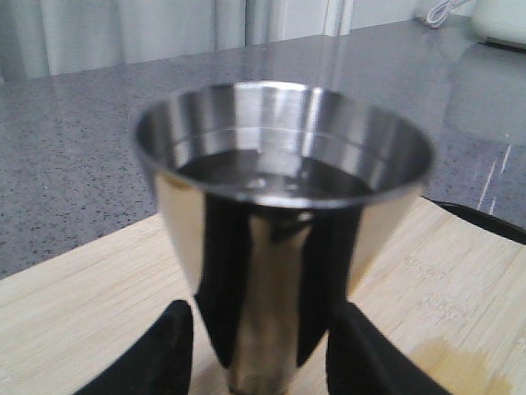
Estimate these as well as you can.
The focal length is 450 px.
What is the two-direction offset between the gripper axis and the steel jigger (centimetres)?
right 0.4 centimeters and up 4.5 centimeters
